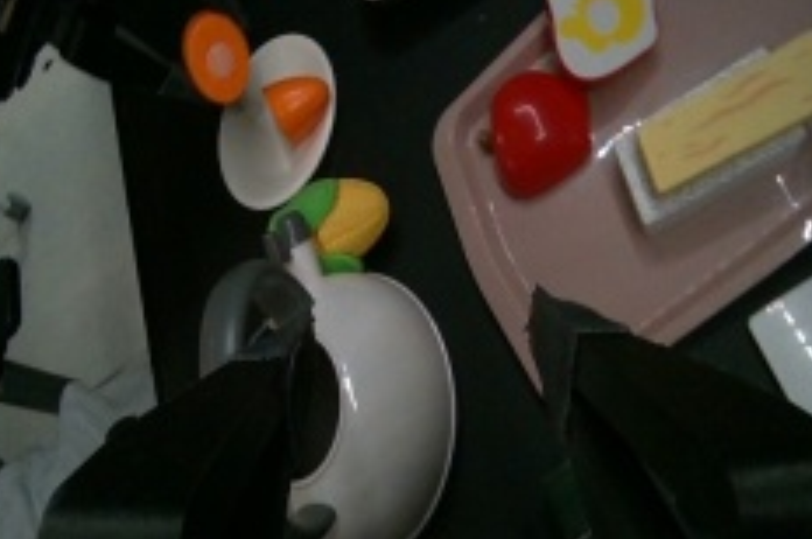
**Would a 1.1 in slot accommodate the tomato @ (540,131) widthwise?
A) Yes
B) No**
B)

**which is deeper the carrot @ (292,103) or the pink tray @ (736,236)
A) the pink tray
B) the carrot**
B)

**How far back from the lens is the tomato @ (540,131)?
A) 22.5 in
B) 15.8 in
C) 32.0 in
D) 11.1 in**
D)

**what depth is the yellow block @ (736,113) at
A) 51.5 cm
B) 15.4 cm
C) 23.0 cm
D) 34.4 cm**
C)

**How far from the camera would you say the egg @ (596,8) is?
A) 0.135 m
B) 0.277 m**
B)

